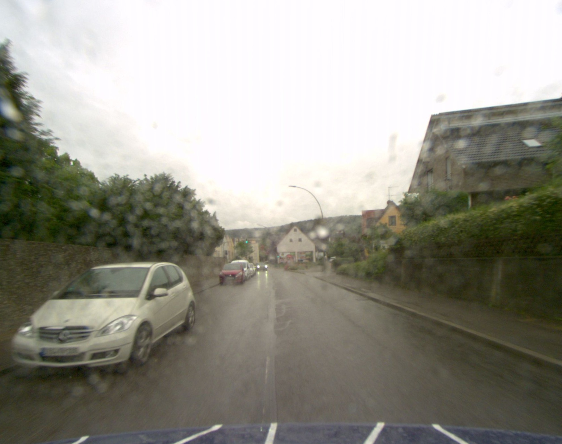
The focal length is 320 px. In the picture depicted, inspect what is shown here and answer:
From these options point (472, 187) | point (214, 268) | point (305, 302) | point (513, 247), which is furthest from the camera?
point (214, 268)

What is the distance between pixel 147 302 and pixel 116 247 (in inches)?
402

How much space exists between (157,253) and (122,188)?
3.24 m

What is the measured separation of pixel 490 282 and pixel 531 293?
1.39 meters

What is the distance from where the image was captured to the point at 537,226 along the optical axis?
720 cm

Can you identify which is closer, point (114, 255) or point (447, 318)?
point (447, 318)

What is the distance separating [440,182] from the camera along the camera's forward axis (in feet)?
76.2

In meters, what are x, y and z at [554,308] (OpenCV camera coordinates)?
(5.59, 1.80, 6.38)

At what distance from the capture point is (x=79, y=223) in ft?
39.7

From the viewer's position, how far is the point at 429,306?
9.94 meters

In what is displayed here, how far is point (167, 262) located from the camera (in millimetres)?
18536

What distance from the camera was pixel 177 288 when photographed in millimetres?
6870

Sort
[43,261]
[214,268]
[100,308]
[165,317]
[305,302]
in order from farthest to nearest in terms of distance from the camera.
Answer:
[214,268] > [305,302] > [43,261] > [165,317] > [100,308]

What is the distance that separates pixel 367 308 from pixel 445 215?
7143mm

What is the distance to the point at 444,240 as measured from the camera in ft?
36.8

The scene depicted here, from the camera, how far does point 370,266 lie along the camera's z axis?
1870 centimetres

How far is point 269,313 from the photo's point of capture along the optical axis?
9807 millimetres

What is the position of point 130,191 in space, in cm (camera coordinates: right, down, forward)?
(-678, -130, 1438)

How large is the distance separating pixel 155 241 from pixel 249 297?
497 cm

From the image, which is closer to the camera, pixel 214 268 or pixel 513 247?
pixel 513 247

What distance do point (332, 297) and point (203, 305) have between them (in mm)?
5775

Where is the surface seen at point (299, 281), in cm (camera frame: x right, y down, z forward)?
(144, 471, 2412)

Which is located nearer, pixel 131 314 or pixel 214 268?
pixel 131 314
